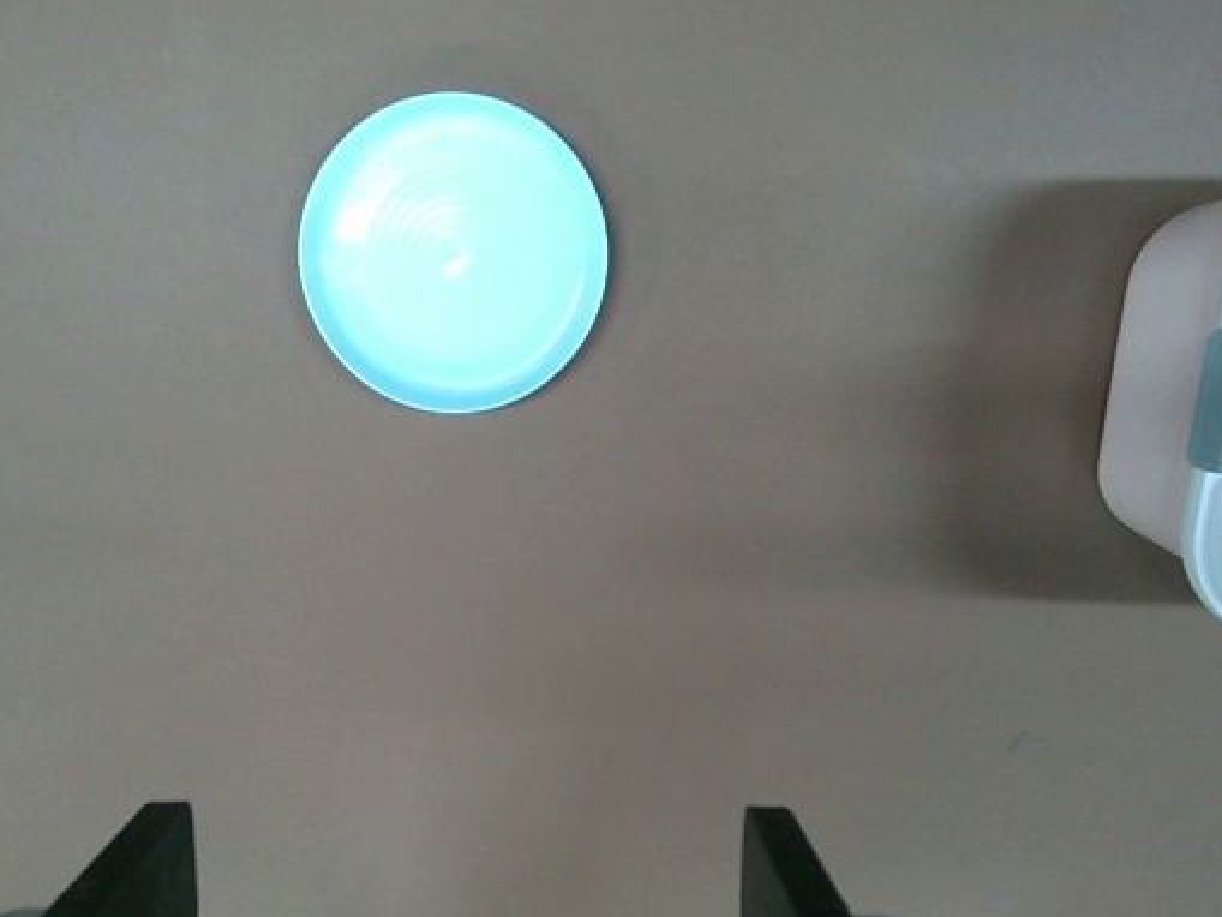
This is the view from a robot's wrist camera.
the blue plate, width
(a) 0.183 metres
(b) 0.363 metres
(a) 0.183 metres
